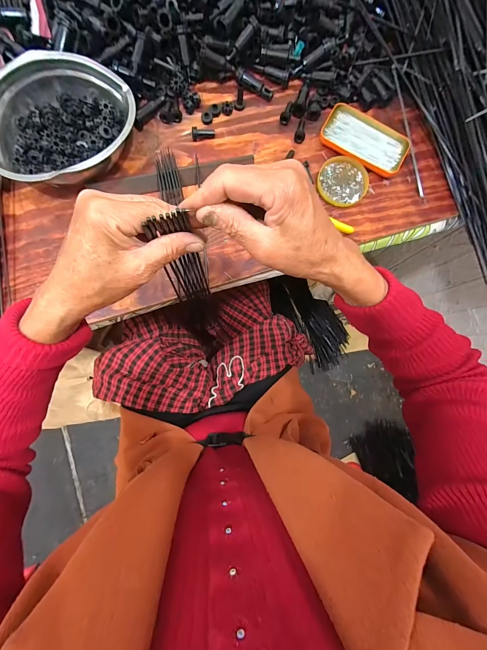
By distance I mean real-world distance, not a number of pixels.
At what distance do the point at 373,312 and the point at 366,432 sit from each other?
3.491ft

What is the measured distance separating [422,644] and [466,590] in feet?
0.134

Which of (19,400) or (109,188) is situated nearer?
(19,400)

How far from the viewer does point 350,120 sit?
1.584 ft

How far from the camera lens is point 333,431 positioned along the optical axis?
116.8cm

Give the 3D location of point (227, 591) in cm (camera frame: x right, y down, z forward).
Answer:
(-0.9, 15.0, 15.4)

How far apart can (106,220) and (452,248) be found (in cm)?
98.1

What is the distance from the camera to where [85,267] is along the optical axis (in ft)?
0.676

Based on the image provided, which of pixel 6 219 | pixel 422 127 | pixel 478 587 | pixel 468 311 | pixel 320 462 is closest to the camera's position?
pixel 478 587

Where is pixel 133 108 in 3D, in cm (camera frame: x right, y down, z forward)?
(-16.3, -32.1, 40.7)

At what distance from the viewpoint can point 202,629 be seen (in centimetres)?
13.7

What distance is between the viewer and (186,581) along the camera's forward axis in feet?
0.528

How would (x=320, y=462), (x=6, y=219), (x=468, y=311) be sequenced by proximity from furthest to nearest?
(x=468, y=311), (x=6, y=219), (x=320, y=462)

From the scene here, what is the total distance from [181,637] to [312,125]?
24.73 inches

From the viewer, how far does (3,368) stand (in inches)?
8.74

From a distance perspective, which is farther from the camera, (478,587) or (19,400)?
(19,400)

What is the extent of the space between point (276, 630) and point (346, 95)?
2.187ft

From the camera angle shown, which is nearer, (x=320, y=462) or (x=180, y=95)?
(x=320, y=462)

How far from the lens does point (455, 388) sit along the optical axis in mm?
264

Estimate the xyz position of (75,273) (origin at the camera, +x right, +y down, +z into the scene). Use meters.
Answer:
(-0.126, -0.039, 0.207)

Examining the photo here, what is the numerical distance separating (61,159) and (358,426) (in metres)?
1.250

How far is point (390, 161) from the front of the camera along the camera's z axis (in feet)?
1.567

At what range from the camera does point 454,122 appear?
1.485 feet
